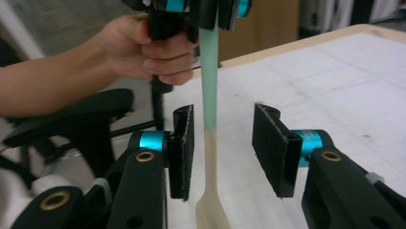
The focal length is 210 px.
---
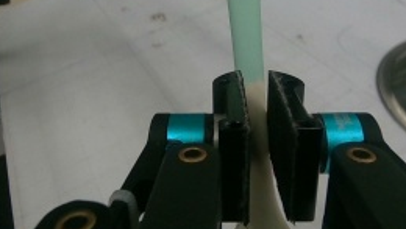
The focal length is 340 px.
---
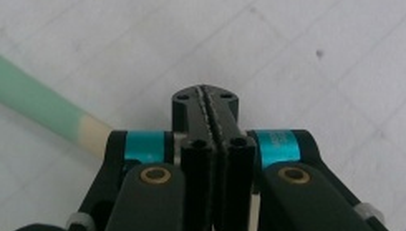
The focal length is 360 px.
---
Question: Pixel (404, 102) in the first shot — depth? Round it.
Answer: 0.29 metres.

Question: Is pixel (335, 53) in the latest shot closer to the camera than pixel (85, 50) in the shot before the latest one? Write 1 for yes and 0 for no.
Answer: 1

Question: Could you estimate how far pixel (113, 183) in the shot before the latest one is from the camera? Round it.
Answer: 0.23 metres.

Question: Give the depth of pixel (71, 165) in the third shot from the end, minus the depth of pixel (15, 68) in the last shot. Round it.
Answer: 1.20 metres.

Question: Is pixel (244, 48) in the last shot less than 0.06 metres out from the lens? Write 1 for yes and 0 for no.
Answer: 0

